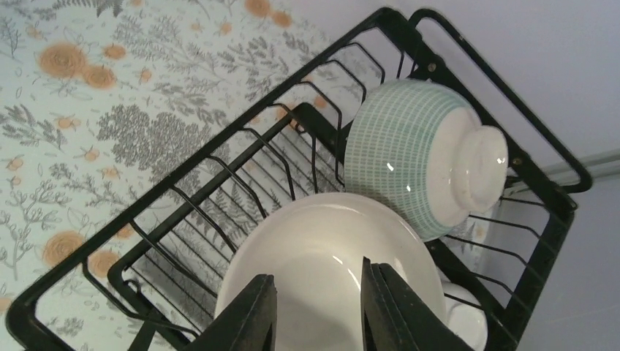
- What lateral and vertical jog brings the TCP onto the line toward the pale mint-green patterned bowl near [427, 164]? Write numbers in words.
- Right six centimetres, up one centimetre
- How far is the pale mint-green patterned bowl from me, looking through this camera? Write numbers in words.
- Seventeen centimetres
